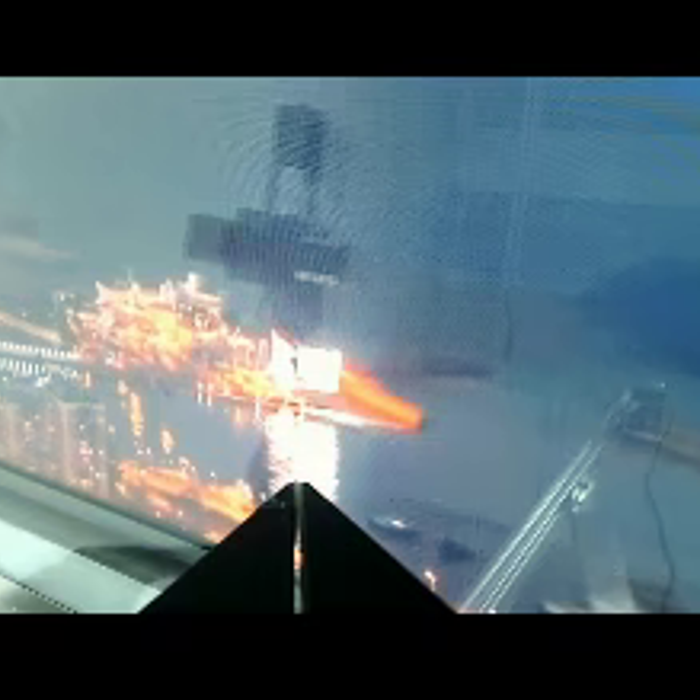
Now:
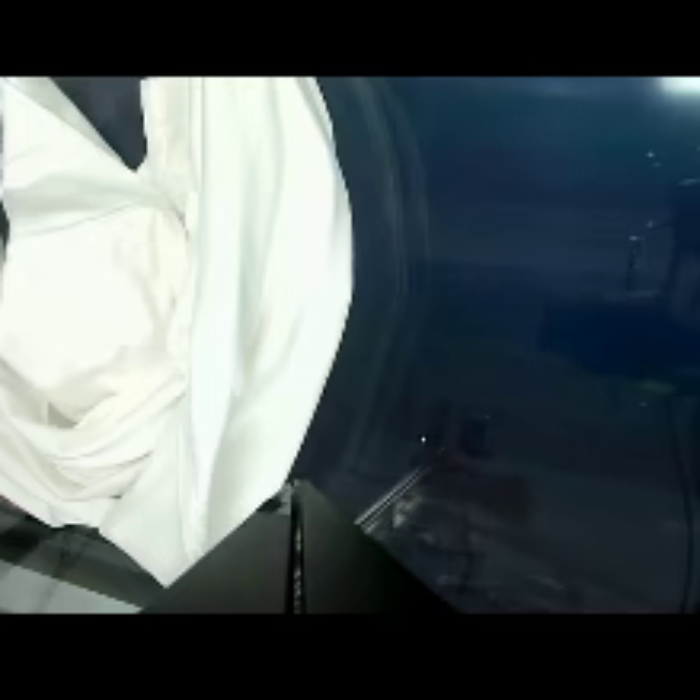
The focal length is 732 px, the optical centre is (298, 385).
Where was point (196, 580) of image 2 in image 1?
on the gripper
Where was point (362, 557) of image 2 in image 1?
on the gripper
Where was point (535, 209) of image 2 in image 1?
out of view
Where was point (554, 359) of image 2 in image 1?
out of view
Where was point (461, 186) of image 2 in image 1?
out of view
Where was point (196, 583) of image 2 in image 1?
on the gripper
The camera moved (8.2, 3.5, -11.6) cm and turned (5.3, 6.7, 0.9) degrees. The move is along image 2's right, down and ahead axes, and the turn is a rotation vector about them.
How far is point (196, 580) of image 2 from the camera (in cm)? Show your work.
Same point in image 1: it moves with the camera, so can't triangulate
Depth by eye ~ 13.7 cm
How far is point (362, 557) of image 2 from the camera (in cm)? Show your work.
Same point in image 1: it moves with the camera, so can't triangulate
Depth by eye ~ 14.6 cm
